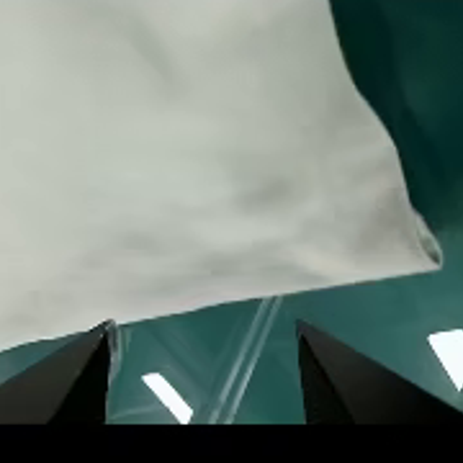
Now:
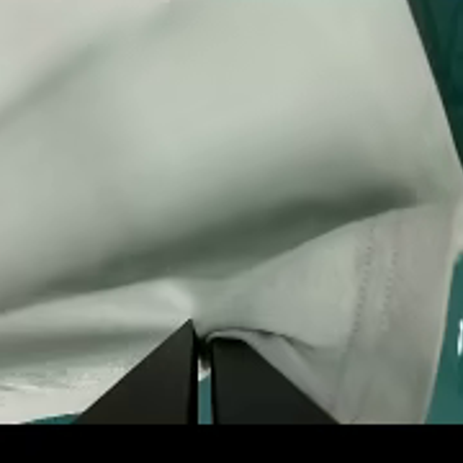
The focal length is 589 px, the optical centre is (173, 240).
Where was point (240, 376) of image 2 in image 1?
on the gripper
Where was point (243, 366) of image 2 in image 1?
on the gripper
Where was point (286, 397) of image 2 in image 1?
on the gripper
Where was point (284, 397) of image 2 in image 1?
on the gripper
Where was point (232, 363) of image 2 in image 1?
on the gripper
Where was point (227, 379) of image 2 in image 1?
on the gripper
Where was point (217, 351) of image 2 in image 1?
on the gripper
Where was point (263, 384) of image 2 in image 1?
on the gripper
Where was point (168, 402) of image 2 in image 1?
on the gripper
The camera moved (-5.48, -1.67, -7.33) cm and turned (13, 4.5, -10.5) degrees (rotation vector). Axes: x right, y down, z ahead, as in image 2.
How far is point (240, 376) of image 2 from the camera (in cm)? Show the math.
Same point in image 1: it moves with the camera, so can't triangulate
Depth ≈ 14.9 cm
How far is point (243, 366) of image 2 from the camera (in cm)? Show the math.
Same point in image 1: it moves with the camera, so can't triangulate
Depth ≈ 15.5 cm
